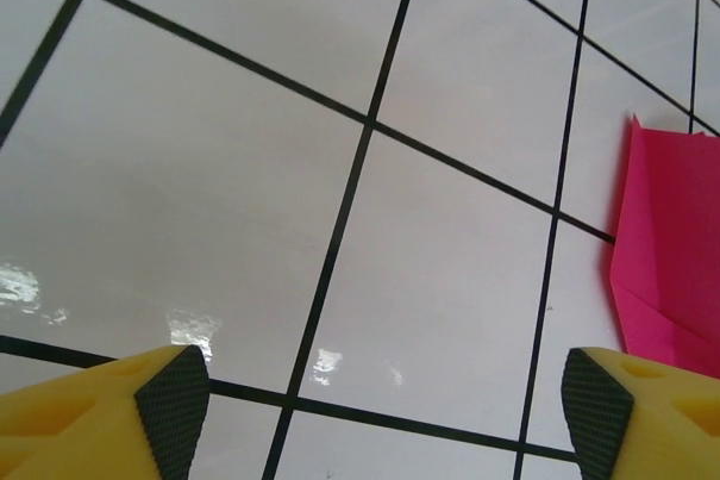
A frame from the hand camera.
> You're trying to reach the pink paper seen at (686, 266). Move left or right?
right
> Measured only along the gripper's pointing direction, how far away from the fingertips is the pink paper?
about 5.2 in
